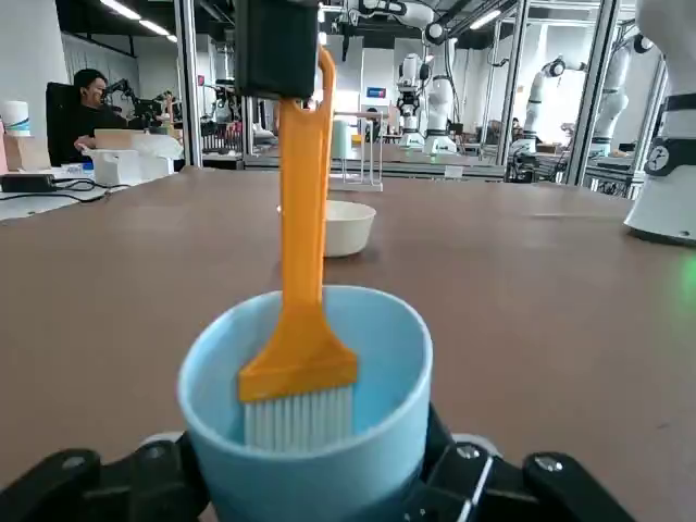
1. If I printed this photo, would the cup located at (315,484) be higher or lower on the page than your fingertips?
lower
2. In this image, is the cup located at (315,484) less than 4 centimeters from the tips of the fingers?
no
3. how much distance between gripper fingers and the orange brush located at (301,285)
2 inches
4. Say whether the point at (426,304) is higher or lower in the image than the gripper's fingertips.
higher
